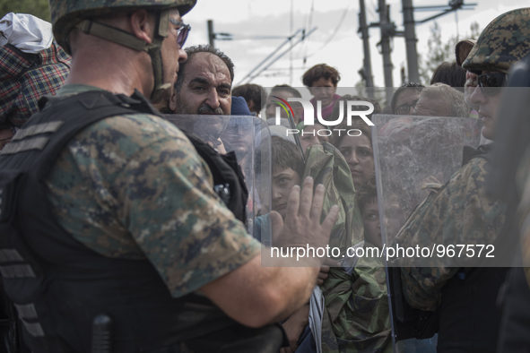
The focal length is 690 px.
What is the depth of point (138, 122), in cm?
100.3
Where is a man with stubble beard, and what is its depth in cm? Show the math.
Position in the image: (204, 90)
Edges: (202, 45), (221, 152)
Apparent size = √((221 − 202)² + (152 − 45)²) = 109 px
Actual size ≈ 29.2 cm
Depth = focal length × actual size / apparent size = 690 × 29.2 / 109 = 184.8 cm
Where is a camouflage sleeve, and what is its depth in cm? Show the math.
Position in the image: (148, 201)
Edges: (69, 145), (239, 265)
Apparent size = √((239 − 69)² + (265 − 145)²) = 208 px
Actual size ≈ 29.8 cm
Depth = focal length × actual size / apparent size = 690 × 29.8 / 208 = 98.9 cm
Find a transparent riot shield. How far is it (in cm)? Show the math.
Position in the image: (243, 151)
Edges: (210, 115), (269, 203)
Apparent size = √((269 − 210)² + (203 − 115)²) = 106 px
Actual size ≈ 22.0 cm
Depth = focal length × actual size / apparent size = 690 × 22.0 / 106 = 143.2 cm
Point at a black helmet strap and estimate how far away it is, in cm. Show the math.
Position in the image: (137, 45)
Edges: (84, 20), (170, 83)
Apparent size = √((170 − 84)² + (83 − 20)²) = 107 px
Actual size ≈ 17.5 cm
Depth = focal length × actual size / apparent size = 690 × 17.5 / 107 = 112.9 cm
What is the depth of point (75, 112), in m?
1.027
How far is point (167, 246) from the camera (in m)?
0.969
